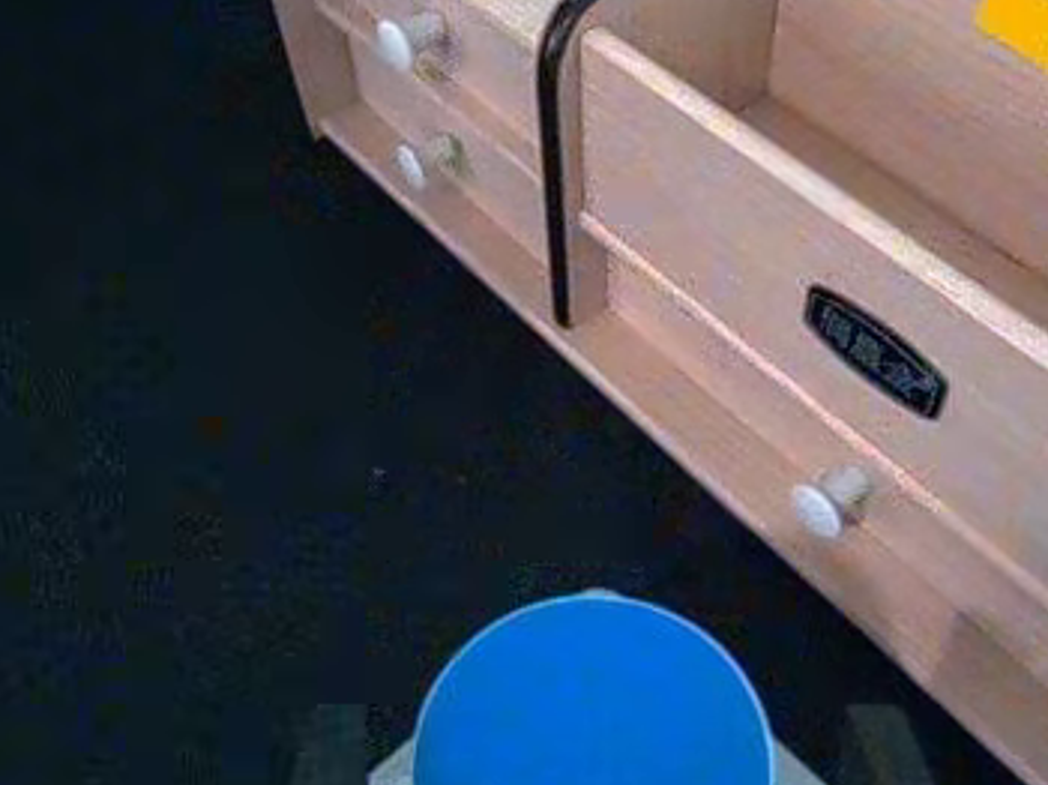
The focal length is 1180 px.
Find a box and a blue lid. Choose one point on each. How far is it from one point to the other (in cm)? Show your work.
Box: at (1007, 402), depth ~ 18.1 cm
Blue lid: at (594, 768), depth ~ 17.2 cm
Gap across the image ~ 8.3 cm
Depth gap = 18.1 - 17.2 = 0.9 cm
Straight-line distance = sqrt(gap across the image**2 + depth gap**2) = sqrt(8.3**2 + 0.9**2) = 8.3 cm
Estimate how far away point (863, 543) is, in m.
0.24
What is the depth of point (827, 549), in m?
0.25
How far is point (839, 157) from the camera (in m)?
0.26
